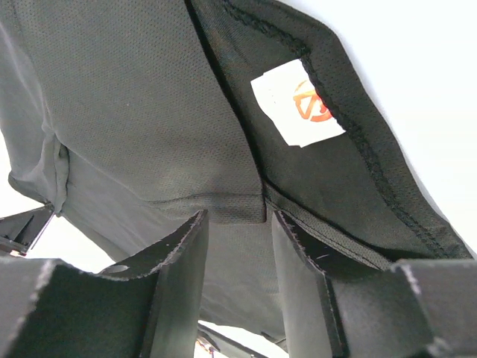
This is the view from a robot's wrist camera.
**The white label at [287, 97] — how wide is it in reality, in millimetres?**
33

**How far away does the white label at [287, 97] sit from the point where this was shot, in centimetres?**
10.9

